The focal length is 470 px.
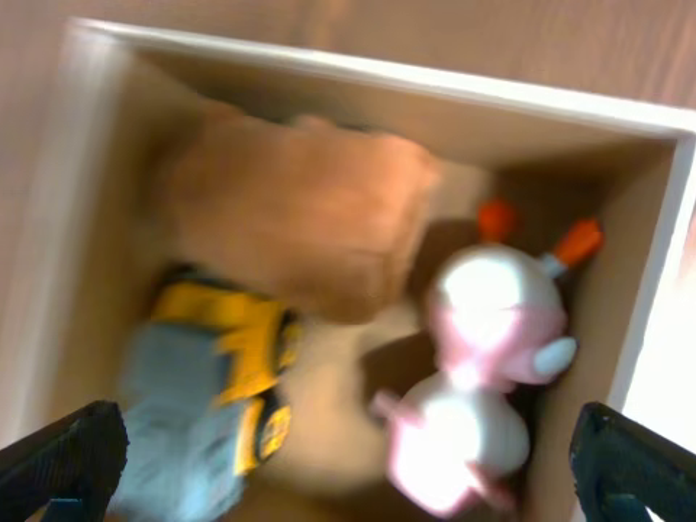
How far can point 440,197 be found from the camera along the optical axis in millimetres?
225

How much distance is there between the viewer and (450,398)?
0.18 meters

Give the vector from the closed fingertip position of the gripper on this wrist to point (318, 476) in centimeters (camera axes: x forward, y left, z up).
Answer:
(14.4, 1.3, -7.6)

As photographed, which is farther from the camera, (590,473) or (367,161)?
(367,161)

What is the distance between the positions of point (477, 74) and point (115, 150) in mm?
165

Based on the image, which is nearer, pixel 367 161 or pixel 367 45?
pixel 367 161

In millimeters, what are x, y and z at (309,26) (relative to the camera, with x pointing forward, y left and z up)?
(244, 20, 122)

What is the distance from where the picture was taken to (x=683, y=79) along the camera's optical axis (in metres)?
0.20

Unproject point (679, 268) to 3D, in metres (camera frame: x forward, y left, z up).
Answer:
(0.204, -0.143, -0.003)

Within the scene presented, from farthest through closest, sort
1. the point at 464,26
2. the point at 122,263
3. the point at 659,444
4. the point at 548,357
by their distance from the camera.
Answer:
1. the point at 464,26
2. the point at 122,263
3. the point at 548,357
4. the point at 659,444

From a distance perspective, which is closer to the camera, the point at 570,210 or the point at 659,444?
the point at 659,444

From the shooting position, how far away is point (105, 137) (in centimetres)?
17.2

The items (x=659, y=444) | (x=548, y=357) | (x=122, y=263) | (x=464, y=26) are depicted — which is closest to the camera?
(x=659, y=444)

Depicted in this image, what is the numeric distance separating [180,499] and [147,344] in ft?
0.20

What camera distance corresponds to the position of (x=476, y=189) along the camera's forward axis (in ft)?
0.73

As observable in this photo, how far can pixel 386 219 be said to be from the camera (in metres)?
0.17

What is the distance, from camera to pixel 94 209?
0.586 ft

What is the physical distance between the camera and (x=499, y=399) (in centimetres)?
17.9

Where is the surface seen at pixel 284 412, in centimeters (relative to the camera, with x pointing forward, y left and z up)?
(23.5, 3.2, -7.6)

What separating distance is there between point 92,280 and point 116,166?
0.05 m

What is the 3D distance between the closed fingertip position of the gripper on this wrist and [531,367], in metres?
0.10

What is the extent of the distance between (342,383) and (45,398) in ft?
0.42

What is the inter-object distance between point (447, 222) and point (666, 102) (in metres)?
0.11

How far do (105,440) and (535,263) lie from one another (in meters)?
0.15

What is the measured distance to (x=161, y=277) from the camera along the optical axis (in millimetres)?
220

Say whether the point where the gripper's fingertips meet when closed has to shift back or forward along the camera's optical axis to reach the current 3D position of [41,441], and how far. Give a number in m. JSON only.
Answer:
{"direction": "back", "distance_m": 0.020}

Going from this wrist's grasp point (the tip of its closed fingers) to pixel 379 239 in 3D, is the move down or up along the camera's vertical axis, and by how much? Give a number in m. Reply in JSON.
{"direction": "up", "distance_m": 0.041}
